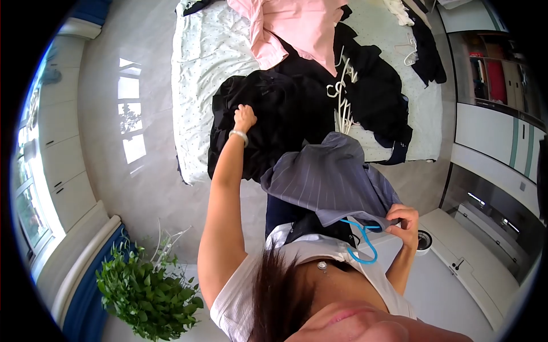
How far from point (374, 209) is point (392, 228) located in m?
0.085

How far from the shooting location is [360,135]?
85.1 centimetres

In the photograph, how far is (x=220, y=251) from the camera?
0.721 feet

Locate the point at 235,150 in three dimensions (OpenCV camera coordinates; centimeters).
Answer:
(-12.5, -7.7, 44.2)

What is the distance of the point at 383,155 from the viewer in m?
0.907

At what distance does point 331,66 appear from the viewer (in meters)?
0.619

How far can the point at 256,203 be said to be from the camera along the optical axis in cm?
134.8

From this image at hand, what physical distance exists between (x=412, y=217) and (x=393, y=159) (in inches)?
29.88

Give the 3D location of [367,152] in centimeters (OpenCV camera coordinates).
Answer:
(45.7, -15.3, 87.7)

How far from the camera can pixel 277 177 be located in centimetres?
45.3

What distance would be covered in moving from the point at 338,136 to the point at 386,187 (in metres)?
0.386

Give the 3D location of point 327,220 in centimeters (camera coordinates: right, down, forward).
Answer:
(8.6, 7.8, 32.7)

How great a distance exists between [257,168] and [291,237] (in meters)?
0.361

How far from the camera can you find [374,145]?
2.877ft

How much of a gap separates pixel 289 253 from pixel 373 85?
914mm

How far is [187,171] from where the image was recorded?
0.777 metres

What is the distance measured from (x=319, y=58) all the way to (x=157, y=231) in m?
1.787

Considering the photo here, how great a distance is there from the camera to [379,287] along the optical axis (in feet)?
0.699
